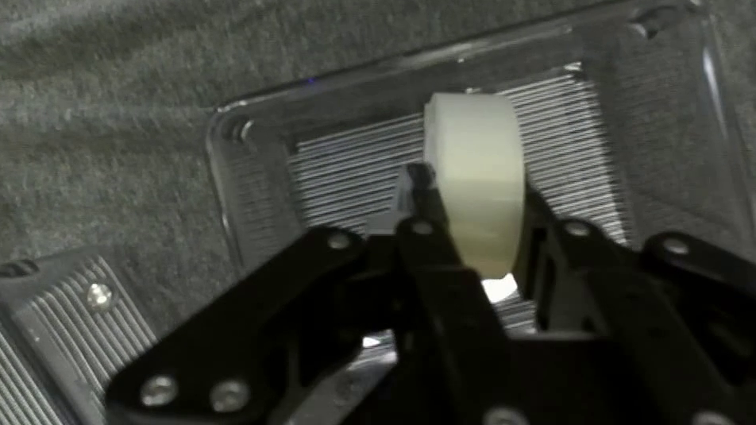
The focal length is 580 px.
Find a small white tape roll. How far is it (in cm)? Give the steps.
Location: (472, 132)
Edges: (437, 185), (524, 185)
Span in pixels = 524 - 437 = 87 px
Physical span: about 2.2 cm
Distance from the camera = focal length * physical span / span in pixels = 580 * 2.2 / 87 = 14.7 cm
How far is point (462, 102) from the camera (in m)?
0.16
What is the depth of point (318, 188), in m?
0.20
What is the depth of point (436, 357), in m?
0.08
